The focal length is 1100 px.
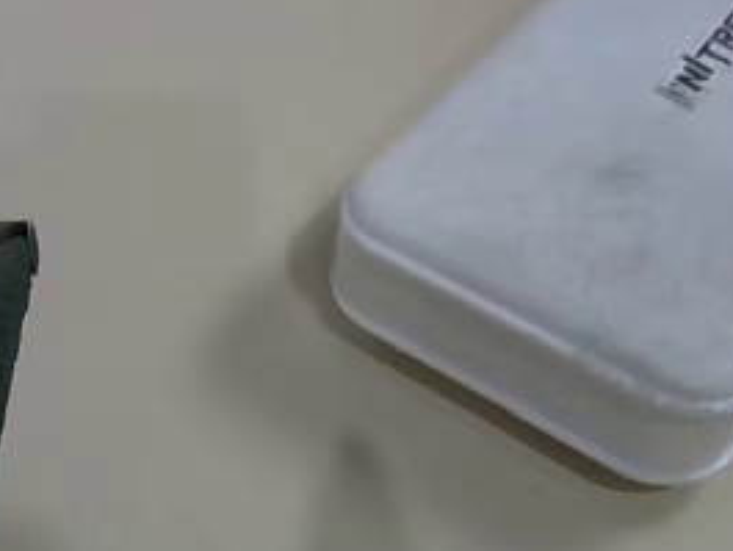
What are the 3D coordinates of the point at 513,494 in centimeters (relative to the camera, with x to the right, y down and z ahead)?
(2.3, 3.5, 17.9)

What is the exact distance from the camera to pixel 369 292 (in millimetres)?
183

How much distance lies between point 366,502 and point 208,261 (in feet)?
0.19

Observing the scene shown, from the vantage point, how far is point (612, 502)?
7.03 inches

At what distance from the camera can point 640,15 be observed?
228 millimetres

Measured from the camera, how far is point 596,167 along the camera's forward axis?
0.621 ft

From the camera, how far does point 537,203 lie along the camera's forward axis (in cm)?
18.2

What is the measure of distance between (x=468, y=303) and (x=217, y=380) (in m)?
0.05

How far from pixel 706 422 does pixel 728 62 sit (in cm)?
8.9

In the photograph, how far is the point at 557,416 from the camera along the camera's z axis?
175mm

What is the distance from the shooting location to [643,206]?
0.18m

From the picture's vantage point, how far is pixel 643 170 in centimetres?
19.0

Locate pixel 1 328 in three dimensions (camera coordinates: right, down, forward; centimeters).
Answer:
(-3.1, 0.4, 9.3)

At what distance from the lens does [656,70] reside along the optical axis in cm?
21.3

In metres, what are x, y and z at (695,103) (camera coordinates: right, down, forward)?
(0.062, -0.033, 0.206)

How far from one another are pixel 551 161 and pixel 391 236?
0.113ft
